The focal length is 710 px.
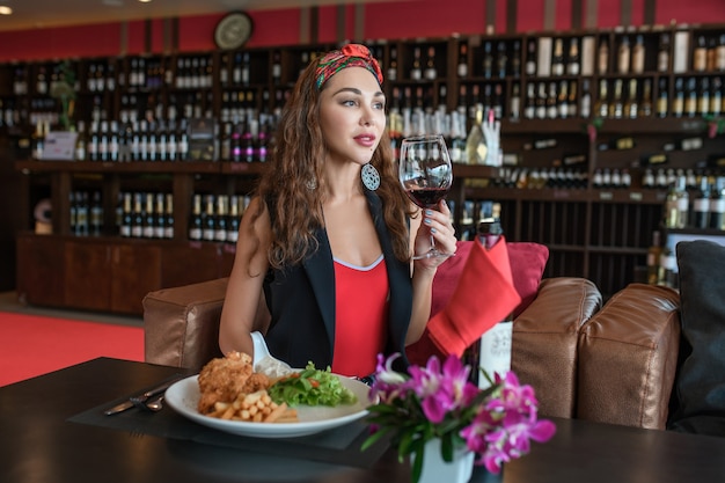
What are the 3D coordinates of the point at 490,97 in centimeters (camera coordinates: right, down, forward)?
(128, -143, 712)

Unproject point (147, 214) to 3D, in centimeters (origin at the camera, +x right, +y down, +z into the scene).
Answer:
(-168, -21, 557)

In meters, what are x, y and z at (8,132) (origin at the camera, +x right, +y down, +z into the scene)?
(-4.44, -1.36, 8.95)

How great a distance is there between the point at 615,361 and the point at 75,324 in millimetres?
4577

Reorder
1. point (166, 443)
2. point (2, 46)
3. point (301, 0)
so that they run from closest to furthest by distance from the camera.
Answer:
point (166, 443)
point (301, 0)
point (2, 46)

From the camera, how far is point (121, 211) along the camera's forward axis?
5840mm

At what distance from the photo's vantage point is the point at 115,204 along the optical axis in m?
6.02

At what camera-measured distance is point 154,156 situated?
221 inches

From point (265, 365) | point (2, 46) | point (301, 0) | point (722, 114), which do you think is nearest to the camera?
point (265, 365)

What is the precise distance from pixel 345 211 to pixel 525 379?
23.9 inches

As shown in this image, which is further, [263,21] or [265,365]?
[263,21]

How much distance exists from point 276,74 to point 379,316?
6.53 m

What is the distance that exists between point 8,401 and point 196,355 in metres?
0.83

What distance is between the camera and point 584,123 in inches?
257

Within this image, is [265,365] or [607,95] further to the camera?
[607,95]

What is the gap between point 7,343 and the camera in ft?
15.3

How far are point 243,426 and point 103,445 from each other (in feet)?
0.66

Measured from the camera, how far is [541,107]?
689 centimetres

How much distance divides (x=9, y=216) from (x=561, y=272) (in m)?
5.44

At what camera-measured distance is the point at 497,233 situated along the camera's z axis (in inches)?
34.3

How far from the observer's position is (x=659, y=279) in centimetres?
428

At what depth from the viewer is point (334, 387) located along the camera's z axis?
1.12 m

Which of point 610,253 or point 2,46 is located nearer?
point 610,253
